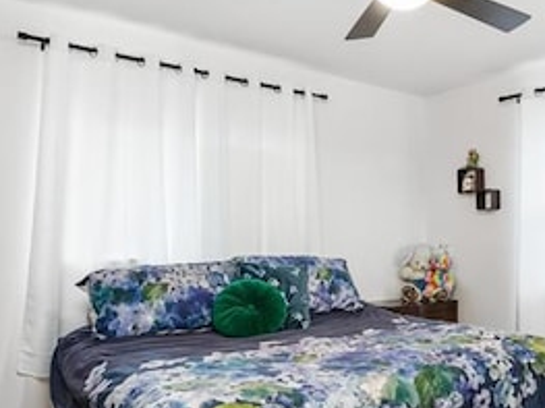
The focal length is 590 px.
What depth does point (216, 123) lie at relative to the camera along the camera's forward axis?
3.97 m

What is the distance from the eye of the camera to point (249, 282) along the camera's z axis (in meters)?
3.18

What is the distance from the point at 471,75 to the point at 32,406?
3555mm

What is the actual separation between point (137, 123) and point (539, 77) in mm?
2644

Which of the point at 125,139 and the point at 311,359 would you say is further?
the point at 125,139

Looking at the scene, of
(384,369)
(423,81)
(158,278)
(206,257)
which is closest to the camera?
(384,369)

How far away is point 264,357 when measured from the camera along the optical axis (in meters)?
2.42

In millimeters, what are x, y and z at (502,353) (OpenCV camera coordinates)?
(971, 632, 2304)

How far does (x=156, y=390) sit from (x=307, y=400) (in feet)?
1.61

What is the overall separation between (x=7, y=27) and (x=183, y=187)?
115 cm

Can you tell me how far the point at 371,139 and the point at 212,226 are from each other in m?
1.55

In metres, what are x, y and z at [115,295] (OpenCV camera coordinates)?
(-0.73, 0.46, 3.08)

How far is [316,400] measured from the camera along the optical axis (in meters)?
1.84

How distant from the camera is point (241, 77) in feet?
13.5

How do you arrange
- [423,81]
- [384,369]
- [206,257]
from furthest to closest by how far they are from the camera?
1. [423,81]
2. [206,257]
3. [384,369]

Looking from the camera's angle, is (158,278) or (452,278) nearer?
(158,278)

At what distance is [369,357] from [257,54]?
8.25 feet

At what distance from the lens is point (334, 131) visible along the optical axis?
4.52 meters

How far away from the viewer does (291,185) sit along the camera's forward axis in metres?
4.15

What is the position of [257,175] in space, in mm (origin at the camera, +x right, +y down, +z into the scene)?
(-65, -176, 4064)

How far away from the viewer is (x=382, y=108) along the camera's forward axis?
475 cm

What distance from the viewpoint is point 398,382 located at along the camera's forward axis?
2011 millimetres

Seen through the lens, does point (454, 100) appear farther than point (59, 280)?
Yes
